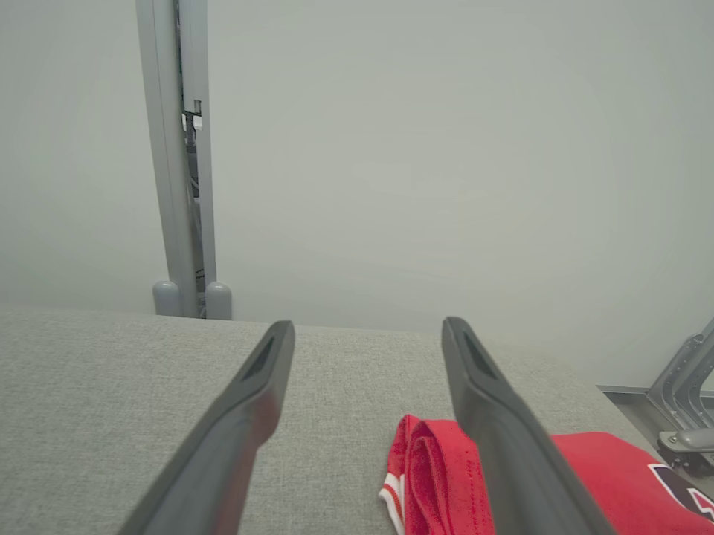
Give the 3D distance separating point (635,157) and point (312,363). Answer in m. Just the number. 0.562
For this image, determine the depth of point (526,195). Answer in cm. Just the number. 55.0
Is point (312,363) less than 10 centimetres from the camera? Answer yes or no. No
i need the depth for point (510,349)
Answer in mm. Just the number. 363
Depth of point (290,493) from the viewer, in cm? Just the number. 17.7
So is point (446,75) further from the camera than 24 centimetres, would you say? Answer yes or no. Yes
